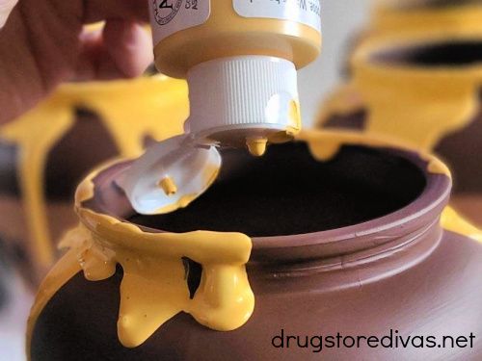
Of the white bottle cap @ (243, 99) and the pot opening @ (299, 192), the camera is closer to the white bottle cap.
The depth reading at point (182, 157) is 265 millimeters.
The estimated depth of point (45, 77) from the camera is 333 millimeters.
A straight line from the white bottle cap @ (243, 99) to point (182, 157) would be 40 millimeters long.
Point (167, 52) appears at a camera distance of 233 millimeters.
